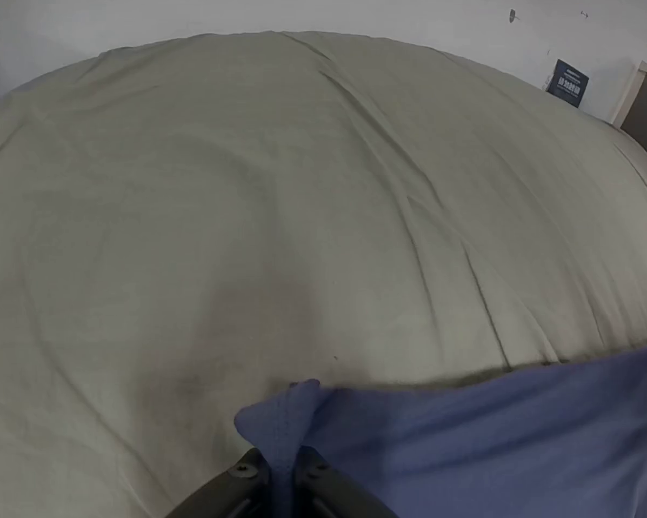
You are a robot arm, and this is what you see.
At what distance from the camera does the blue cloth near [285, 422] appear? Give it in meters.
0.10
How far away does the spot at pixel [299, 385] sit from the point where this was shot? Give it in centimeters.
12
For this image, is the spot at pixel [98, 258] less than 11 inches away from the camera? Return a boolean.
True
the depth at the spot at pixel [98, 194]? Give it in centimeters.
18
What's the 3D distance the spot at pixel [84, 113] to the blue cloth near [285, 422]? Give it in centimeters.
40
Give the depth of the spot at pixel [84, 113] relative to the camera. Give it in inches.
11
